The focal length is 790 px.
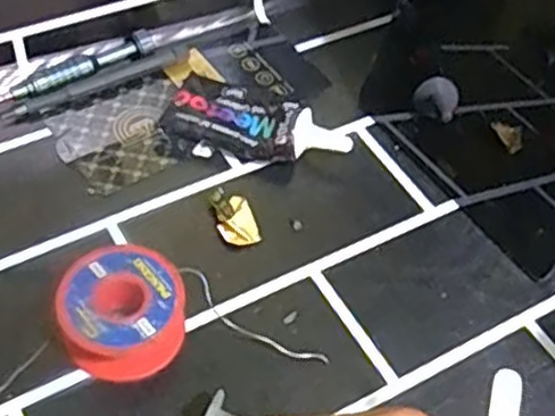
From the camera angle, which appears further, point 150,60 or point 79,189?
point 150,60

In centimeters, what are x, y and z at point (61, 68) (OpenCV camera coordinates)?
(-12.1, -7.8, 43.7)

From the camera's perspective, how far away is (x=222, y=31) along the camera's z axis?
0.488 metres

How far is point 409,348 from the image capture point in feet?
1.191

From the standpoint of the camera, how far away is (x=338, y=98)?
18.20 inches

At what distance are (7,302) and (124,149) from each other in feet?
0.347

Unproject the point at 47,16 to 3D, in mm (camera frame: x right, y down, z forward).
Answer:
(-125, -104, 424)

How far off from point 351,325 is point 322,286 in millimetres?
25

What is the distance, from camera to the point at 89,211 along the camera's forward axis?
39.1 centimetres

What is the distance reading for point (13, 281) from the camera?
367 mm

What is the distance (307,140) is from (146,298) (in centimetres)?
13.6

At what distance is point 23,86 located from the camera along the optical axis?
0.427 m

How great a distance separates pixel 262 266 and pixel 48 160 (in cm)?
12.8

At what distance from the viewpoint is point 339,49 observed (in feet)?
1.608

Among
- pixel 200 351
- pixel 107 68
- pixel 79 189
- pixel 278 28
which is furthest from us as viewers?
pixel 278 28

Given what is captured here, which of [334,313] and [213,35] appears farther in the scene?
[213,35]

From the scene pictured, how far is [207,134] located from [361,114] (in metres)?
0.092

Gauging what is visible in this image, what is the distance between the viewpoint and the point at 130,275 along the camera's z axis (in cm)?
34.2

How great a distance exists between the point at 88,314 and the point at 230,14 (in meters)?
0.234

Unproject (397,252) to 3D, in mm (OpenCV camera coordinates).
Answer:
(60, 23, 398)

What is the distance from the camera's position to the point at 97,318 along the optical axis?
32.8cm

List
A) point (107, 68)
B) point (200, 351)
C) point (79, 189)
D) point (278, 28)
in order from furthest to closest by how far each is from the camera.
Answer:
point (278, 28) → point (107, 68) → point (79, 189) → point (200, 351)

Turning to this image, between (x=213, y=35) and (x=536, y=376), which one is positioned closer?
(x=536, y=376)
